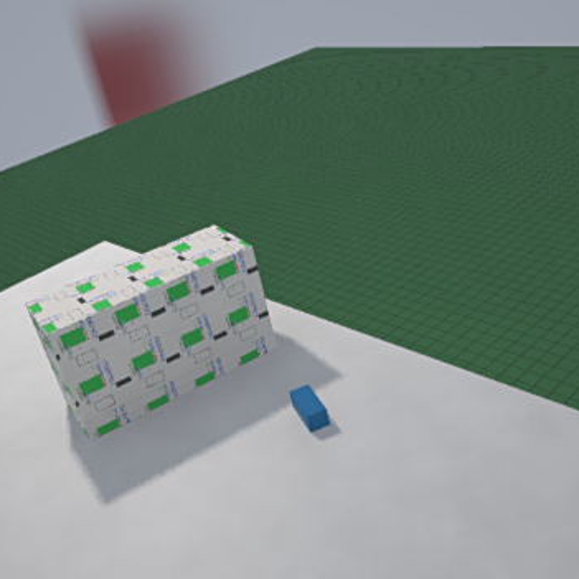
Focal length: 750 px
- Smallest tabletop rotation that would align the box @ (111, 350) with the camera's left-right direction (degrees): 31
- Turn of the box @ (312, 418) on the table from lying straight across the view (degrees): 70
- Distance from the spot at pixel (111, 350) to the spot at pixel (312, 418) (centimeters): 22.4
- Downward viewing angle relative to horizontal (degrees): 27
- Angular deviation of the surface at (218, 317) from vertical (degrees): 0
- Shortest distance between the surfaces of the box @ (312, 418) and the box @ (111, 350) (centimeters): 11.4
